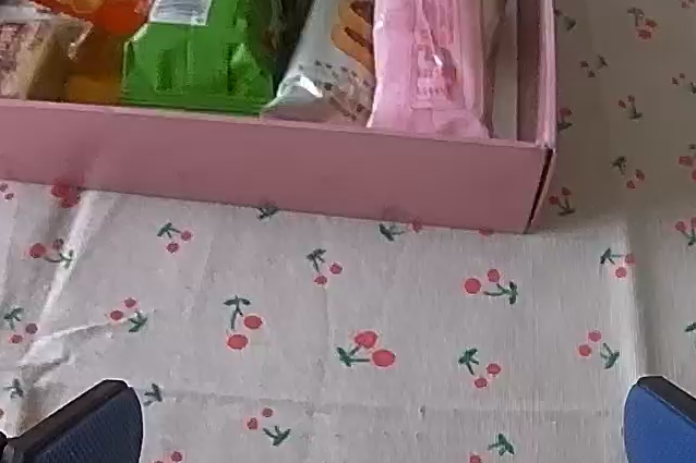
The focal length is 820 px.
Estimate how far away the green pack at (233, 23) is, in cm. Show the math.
Physical span ≈ 4.8 cm
Edge pixels: (156, 0), (285, 39)
Apparent span = √((285 - 156)² + (39 - 0)²) = 135 px
Depth = focal length × physical span / apparent span = 820 × 4.8 / 135 = 29.2 cm
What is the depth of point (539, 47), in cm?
28.5
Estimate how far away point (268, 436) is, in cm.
22.8
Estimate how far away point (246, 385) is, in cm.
23.8
